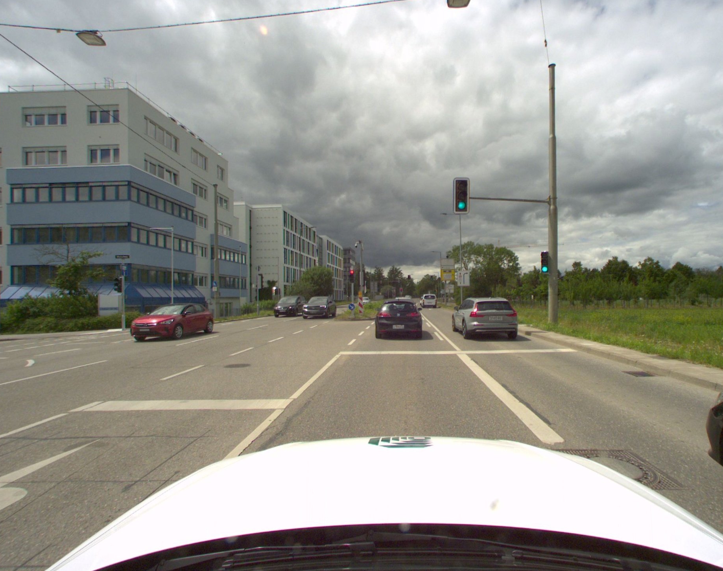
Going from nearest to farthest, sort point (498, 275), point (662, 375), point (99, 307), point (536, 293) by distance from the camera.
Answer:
point (662, 375) → point (99, 307) → point (536, 293) → point (498, 275)

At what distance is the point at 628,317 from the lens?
83.2ft

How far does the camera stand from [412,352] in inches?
401

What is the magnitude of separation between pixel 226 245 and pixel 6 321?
94.3 feet

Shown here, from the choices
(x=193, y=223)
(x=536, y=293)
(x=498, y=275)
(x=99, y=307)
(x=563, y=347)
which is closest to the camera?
(x=563, y=347)

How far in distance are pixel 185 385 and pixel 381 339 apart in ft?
25.3

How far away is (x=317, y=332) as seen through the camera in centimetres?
1686

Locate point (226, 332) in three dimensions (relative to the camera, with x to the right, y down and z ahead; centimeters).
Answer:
(-634, 223, 1884)

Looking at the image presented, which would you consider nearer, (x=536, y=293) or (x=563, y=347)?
(x=563, y=347)

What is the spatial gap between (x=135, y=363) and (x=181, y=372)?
7.96ft

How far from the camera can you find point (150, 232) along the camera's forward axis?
38650mm

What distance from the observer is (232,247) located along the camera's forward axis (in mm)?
55022

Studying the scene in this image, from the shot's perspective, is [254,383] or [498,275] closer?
[254,383]

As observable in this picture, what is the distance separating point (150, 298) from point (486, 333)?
1320 inches

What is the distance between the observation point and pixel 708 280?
4966 cm

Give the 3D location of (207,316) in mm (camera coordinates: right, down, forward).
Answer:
(-7058, 1432, 18535)

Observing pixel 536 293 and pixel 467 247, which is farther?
pixel 467 247

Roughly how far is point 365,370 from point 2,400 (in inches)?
235

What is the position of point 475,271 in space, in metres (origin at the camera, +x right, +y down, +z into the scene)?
(22.03, -2.57, 71.11)

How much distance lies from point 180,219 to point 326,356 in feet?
129

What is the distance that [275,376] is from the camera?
24.8 feet

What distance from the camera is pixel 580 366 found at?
7.49 m

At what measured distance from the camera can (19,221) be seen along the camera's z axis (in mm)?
37365
